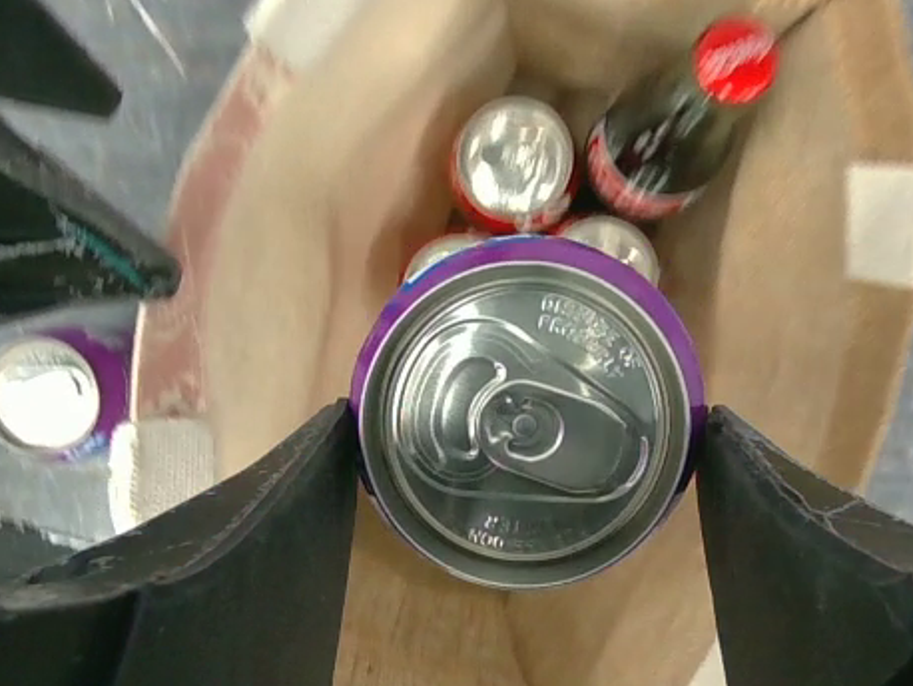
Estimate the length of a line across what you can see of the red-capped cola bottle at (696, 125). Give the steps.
True span ~ 4.4 cm
Opposite edges: (648, 78), (727, 156)
Apparent span = sqrt((727 - 648)**2 + (156 - 78)**2) = 111 px
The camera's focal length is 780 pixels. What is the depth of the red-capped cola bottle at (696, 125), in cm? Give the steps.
Depth = focal length * true span / apparent span = 780 * 4.4 / 111 = 30.9 cm
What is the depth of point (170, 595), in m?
0.068
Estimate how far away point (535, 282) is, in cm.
13.2
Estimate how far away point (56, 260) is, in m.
0.194
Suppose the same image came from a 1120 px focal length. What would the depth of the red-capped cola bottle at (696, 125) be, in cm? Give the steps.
Depth = focal length * true span / apparent span = 1120 * 4.4 / 111 = 44.4 cm
